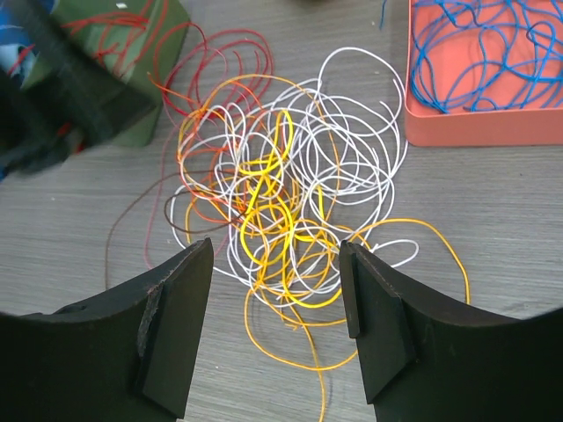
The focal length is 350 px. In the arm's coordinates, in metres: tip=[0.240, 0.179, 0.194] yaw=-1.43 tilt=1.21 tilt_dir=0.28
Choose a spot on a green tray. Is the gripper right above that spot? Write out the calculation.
Green tray: pixel (143, 135)
Going straight down, the gripper lands at: (347, 289)
Error right in the image ≈ -0.234 m
Error up in the image ≈ 0.187 m
Image right, in the arm's axes = (cos(yaw), sin(yaw)) = (cos(-1.43), sin(-1.43)) = (0.140, -0.990)
Image up, in the arm's axes = (-sin(yaw), cos(yaw)) = (0.990, 0.140)
Move = error right · image right + error up · image up = -0.234 · (0.140, -0.990) + 0.187 · (0.990, 0.140) = (0.152, 0.258) m
Goal = tip + move = (0.240, 0.179) + (0.152, 0.258) = (0.392, 0.437) m
Distance to move = √(0.152² + 0.258²) = 0.299 m
Lined up (within 0.02 m)? 0.299 ≥ 0.02, so no
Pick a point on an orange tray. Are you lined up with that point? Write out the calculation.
Orange tray: pixel (530, 125)
Going straight down, the gripper lands at: (347, 289)
Error right in the image ≈ 0.153 m
Error up in the image ≈ 0.116 m
Image right, in the arm's axes = (cos(yaw), sin(yaw)) = (cos(-1.43), sin(-1.43)) = (0.140, -0.990)
Image up, in the arm's axes = (-sin(yaw), cos(yaw)) = (0.990, 0.140)
Move = error right · image right + error up · image up = 0.153 · (0.140, -0.990) + 0.116 · (0.990, 0.140) = (0.136, -0.135) m
Goal = tip + move = (0.240, 0.179) + (0.136, -0.135) = (0.376, 0.044) m
Distance to move = √(0.136² + (-0.135)²) = 0.192 m
Lined up (within 0.02 m)? 0.192 ≥ 0.02, so no
